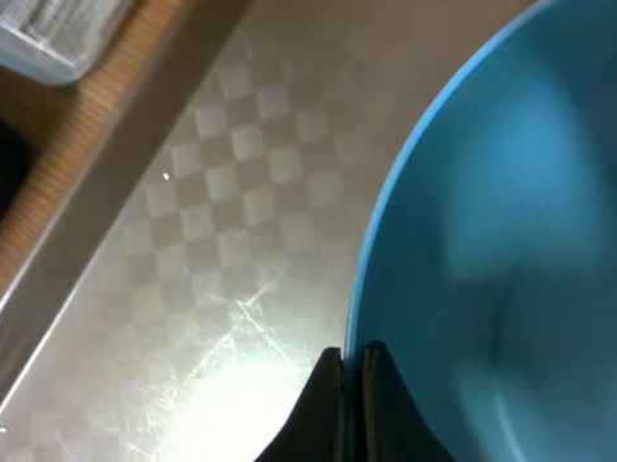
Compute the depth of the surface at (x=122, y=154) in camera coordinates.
0.169 m
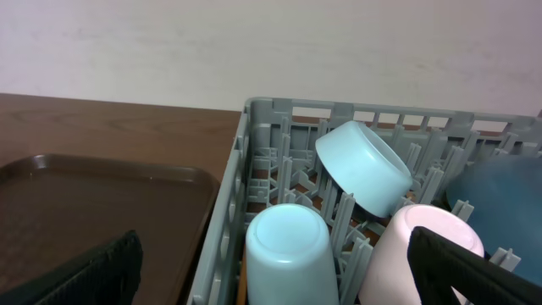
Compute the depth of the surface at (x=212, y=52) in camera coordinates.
0.558 m
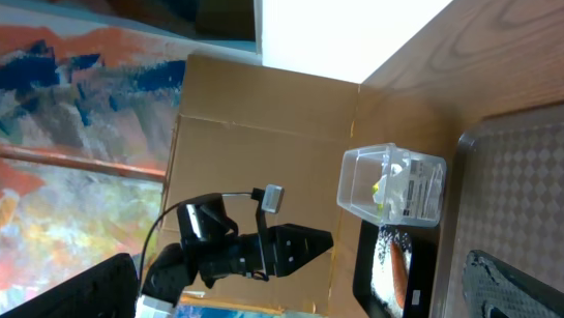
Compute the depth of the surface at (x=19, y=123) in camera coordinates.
1.124 m
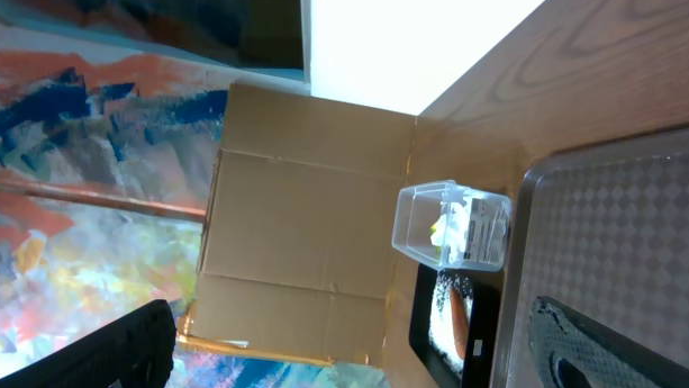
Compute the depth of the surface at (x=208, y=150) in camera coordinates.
1.134 m
